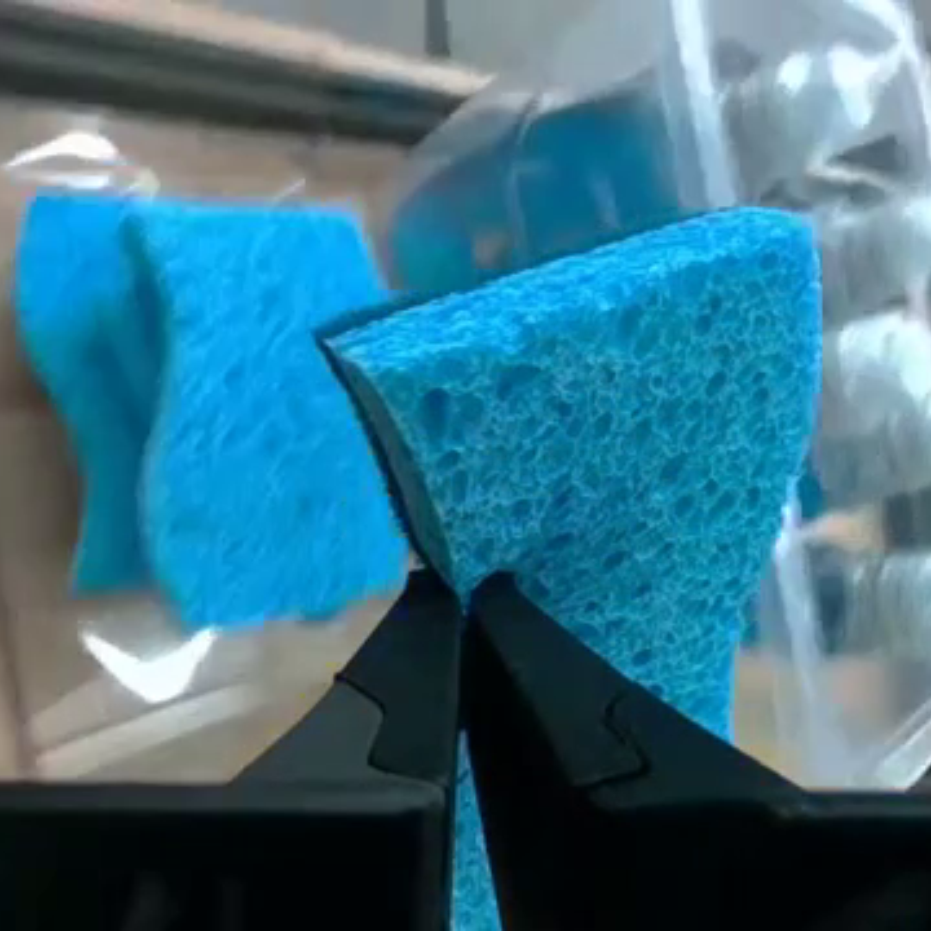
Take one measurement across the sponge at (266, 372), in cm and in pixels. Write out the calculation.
True size ≈ 10.9 cm
Endpoints: (258, 208), (278, 616)
Size in pixels = √((278 - 258)² + (616 - 208)²) = 408 px
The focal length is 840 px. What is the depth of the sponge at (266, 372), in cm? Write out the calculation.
Distance = focal length · true size / size in pixels = 840 · 10.9 / 408 = 22.4 cm
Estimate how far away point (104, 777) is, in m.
0.24
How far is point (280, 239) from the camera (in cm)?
22.8
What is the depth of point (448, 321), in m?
0.10
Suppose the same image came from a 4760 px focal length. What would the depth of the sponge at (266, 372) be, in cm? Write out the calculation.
Distance = focal length · true size / size in pixels = 4760 · 10.9 / 408 = 127.2 cm
